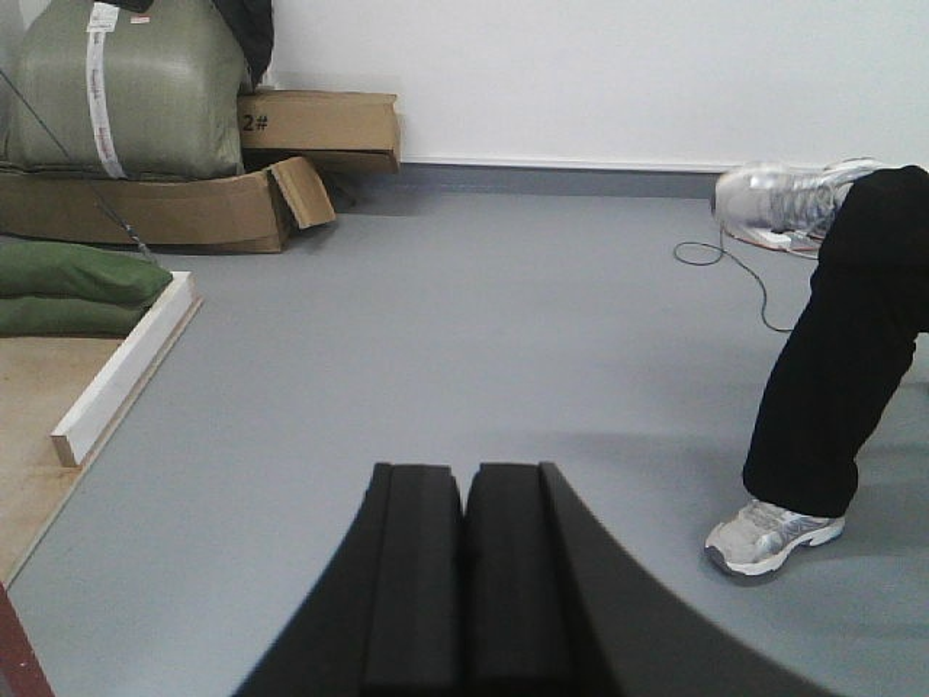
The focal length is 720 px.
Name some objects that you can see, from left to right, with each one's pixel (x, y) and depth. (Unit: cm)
green folded fabric: [22, 315], 171.7 cm
green folded fabric: [32, 267], 169.1 cm
large green bag: [174, 73], 196.4 cm
cardboard box: [254, 211], 209.8 cm
cardboard box: [337, 131], 224.8 cm
gray sneaker: [762, 535], 118.6 cm
gray sneaker: [775, 205], 112.6 cm

